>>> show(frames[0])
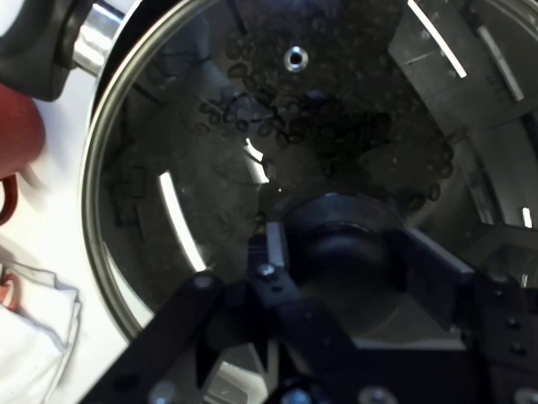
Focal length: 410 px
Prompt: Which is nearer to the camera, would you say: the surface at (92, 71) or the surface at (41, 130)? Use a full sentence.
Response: Comparing the surface at (92, 71) and the surface at (41, 130), the smaller distance from the camera belongs to the surface at (92, 71).

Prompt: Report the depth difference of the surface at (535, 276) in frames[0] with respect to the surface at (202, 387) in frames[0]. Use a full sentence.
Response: Depth-wise, the surface at (535, 276) in frames[0] exceeds the surface at (202, 387) in frames[0] by 9.4 cm.

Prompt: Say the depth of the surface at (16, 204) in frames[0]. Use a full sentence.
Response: From the lens, the surface at (16, 204) in frames[0] is about 31.4 cm away.

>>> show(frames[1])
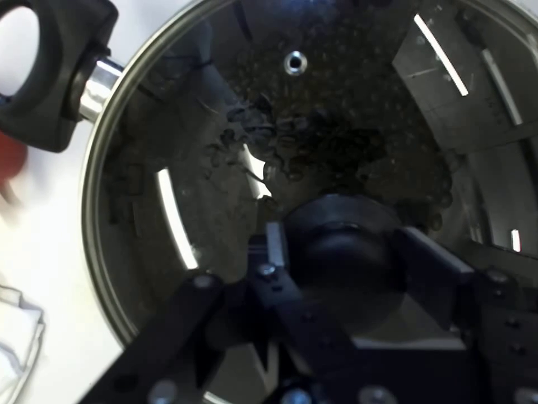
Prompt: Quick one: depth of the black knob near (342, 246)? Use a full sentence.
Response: The black knob near (342, 246) has a depth from the camera of 15.1 cm.

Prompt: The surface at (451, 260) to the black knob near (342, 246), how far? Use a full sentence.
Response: The distance of the surface at (451, 260) from the black knob near (342, 246) is about 3.7 cm.

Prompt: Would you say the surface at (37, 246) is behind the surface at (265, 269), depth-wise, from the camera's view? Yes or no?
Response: yes

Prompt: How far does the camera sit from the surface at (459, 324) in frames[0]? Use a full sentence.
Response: The surface at (459, 324) in frames[0] sits 11.7 cm from the camera.

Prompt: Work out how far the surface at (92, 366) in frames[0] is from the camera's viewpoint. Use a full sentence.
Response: The camera sees the surface at (92, 366) in frames[0] at a depth of 40.0 cm.

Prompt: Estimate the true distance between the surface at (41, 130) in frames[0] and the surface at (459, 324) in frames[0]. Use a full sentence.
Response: The real-world distance between the surface at (41, 130) in frames[0] and the surface at (459, 324) in frames[0] is approximately 30.5 cm.

